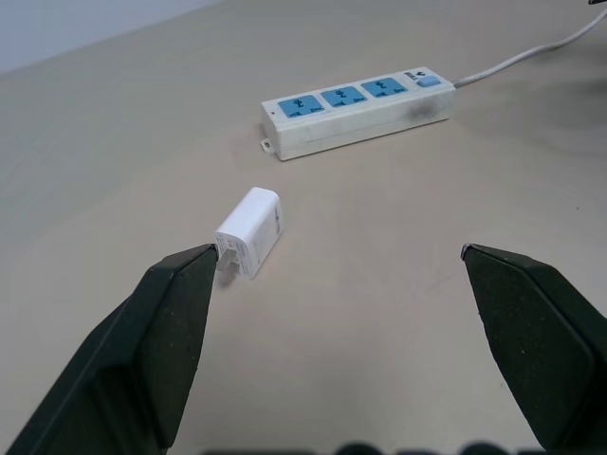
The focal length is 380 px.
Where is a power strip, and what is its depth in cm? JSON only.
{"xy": [304, 123], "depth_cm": 30.2}
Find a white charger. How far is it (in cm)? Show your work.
Pixel: (251, 229)
Edge pixels: (225, 269), (273, 192)
Apparent span = sqrt((273 - 225)^2 + (269 - 192)^2) = 91 px
True span: about 5.8 cm
Distance from the camera = focal length * true span / apparent span = 380 * 5.8 / 91 = 24.2 cm
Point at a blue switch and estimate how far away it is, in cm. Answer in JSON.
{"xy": [429, 81], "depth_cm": 33.3}
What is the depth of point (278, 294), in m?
0.23
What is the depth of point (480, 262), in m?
0.10
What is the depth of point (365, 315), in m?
0.21
